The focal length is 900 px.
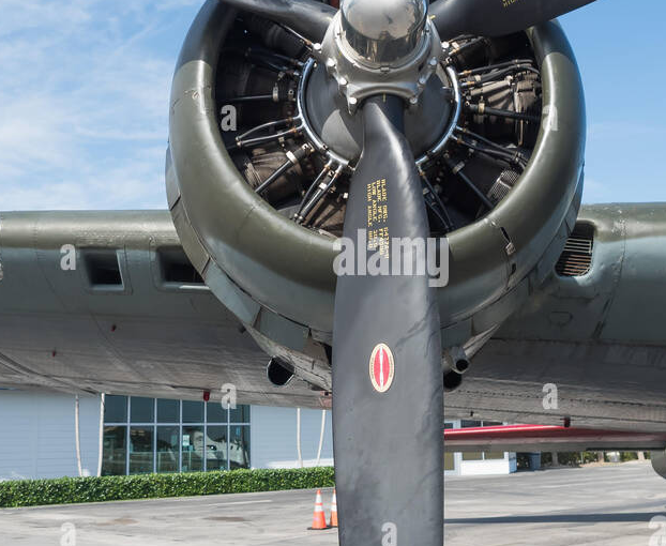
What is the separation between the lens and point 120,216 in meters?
6.07

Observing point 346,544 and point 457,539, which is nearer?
point 346,544

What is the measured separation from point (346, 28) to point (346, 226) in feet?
3.15

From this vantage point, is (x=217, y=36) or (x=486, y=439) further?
(x=486, y=439)

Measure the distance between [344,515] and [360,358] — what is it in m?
0.73

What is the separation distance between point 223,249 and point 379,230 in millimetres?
917

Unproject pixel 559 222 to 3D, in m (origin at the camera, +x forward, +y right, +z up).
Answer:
(4.79, 1.22, 0.27)

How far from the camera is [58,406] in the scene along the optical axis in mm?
33931

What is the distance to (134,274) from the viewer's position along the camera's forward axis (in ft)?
20.1

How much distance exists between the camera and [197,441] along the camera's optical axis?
38.0 m

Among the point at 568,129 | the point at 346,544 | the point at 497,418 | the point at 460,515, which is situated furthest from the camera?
the point at 460,515

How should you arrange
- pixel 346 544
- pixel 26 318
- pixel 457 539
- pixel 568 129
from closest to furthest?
1. pixel 346 544
2. pixel 568 129
3. pixel 26 318
4. pixel 457 539

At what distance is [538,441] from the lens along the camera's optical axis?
18.2 meters

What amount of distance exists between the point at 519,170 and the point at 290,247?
140 cm

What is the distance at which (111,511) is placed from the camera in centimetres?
2861

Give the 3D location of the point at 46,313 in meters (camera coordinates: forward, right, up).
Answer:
(6.80, -2.11, -0.30)

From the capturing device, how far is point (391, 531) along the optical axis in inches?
155

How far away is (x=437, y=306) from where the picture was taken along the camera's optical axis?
4.36 meters

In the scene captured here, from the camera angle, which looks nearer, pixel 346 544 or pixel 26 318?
pixel 346 544

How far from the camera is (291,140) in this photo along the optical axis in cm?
516

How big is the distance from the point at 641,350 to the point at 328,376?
7.61ft

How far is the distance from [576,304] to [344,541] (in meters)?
2.59

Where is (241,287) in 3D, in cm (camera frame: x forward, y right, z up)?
(492, -49, -8)
